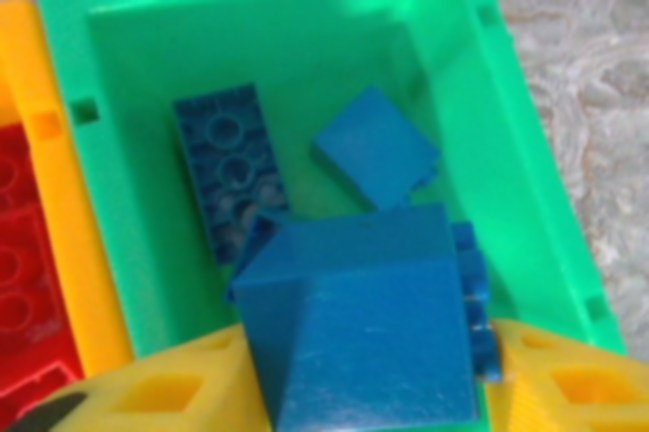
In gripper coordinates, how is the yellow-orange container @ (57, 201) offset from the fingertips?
78 mm to the left / 20 mm up / 25 mm forward.
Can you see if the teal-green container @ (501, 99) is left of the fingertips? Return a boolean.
False
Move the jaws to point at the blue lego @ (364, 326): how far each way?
2 mm to the left / 17 mm up.
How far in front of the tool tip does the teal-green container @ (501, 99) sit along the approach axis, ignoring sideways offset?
57 mm.
